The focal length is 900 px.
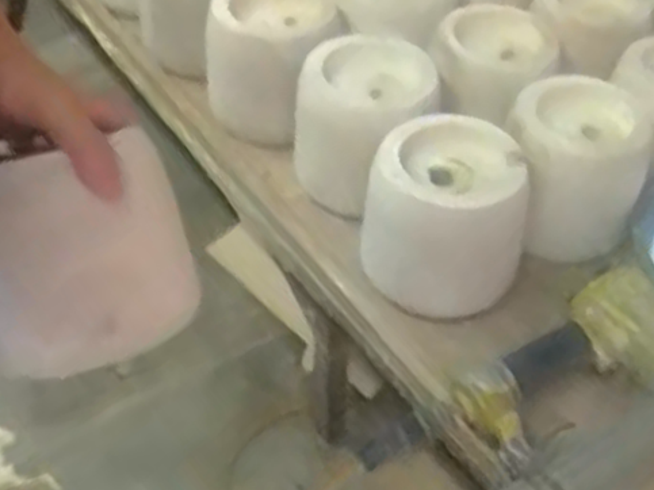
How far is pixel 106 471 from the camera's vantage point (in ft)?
4.53

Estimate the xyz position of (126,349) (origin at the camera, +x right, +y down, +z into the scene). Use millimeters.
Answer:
(-115, 61, 547)

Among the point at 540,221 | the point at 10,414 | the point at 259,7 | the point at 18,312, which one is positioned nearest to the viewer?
the point at 18,312

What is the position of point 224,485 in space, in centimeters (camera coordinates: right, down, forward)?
(-14.8, 35.3, 136.4)

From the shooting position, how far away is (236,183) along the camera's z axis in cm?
91.2

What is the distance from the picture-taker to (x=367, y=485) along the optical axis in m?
1.35

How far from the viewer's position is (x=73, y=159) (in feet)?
1.73

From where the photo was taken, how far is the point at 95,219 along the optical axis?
0.53m

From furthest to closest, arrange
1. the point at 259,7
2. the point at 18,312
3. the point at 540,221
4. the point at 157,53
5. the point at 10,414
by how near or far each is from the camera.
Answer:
the point at 10,414, the point at 157,53, the point at 259,7, the point at 540,221, the point at 18,312

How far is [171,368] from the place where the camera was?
1.48 metres

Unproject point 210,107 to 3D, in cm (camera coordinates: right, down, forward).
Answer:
(-11.5, -13.8, 92.1)

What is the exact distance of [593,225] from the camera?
2.386 feet

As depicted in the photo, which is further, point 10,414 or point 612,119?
point 10,414

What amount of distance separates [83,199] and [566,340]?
376 mm

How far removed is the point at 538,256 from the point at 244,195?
0.30 metres

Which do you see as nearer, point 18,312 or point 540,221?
point 18,312

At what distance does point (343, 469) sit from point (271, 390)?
174 mm

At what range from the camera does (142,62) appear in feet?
3.35

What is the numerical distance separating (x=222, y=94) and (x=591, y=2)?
38.7cm

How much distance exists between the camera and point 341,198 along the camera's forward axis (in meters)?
0.81

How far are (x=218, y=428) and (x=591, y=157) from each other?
2.835 ft

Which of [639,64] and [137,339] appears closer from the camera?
[137,339]

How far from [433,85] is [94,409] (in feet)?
2.87
